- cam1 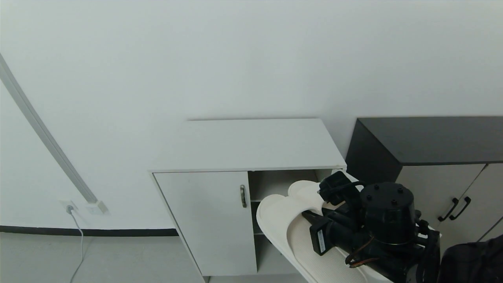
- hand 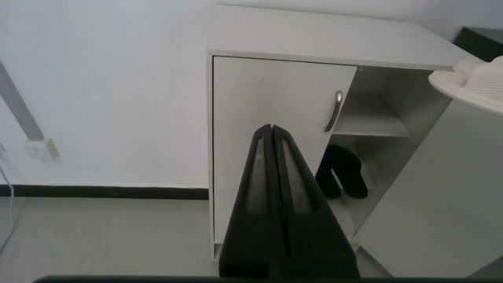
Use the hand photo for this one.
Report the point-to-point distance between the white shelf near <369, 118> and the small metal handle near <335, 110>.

Estimated: 22.4 centimetres.

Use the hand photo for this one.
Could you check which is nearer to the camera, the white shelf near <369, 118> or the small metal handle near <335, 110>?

It looks like the small metal handle is nearer.

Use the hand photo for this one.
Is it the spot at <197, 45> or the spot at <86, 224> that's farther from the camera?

I think the spot at <86, 224>.

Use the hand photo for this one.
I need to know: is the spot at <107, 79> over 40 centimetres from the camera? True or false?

True

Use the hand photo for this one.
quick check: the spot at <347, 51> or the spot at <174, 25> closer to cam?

The spot at <347, 51>, I think.

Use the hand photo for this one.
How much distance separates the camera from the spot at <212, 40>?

I'd say 36.2 centimetres.

